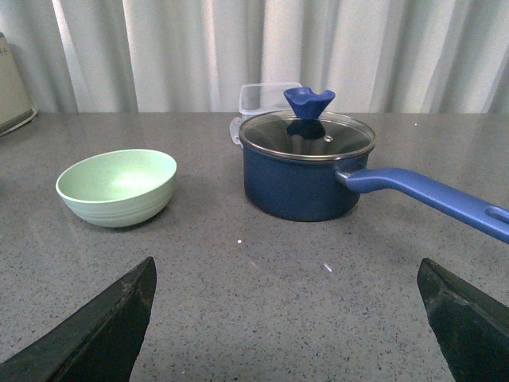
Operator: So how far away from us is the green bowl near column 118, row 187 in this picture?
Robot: 0.432 m.
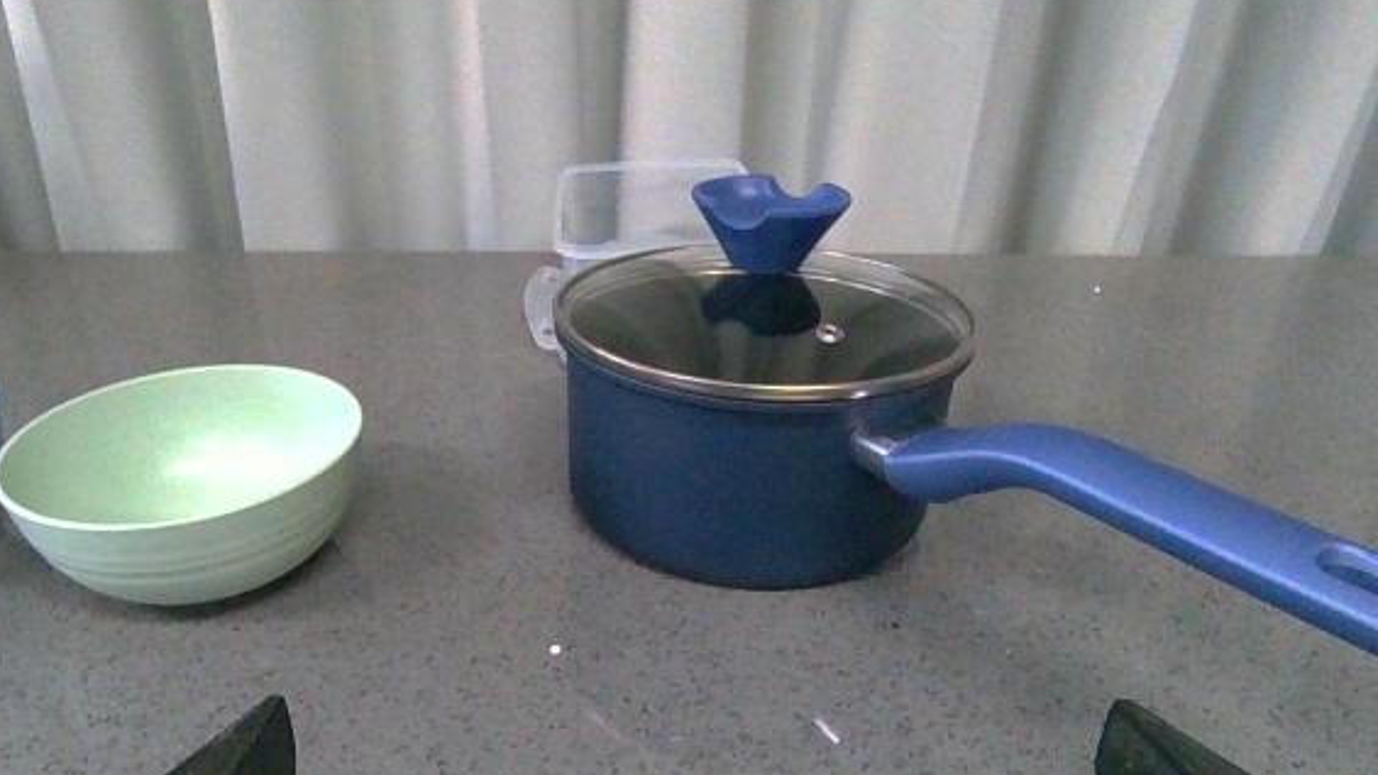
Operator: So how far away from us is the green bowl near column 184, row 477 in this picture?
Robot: 0.435 m.
